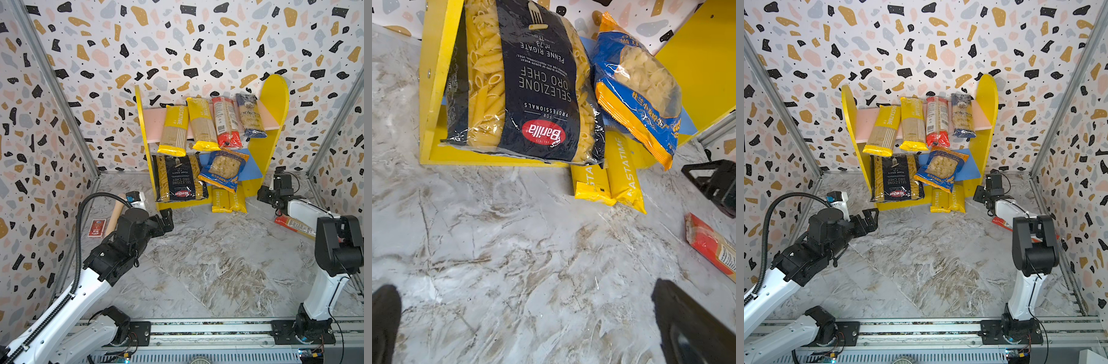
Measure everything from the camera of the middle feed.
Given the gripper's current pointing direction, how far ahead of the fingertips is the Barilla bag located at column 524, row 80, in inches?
around 8.7 in

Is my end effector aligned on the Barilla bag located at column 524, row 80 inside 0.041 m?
yes

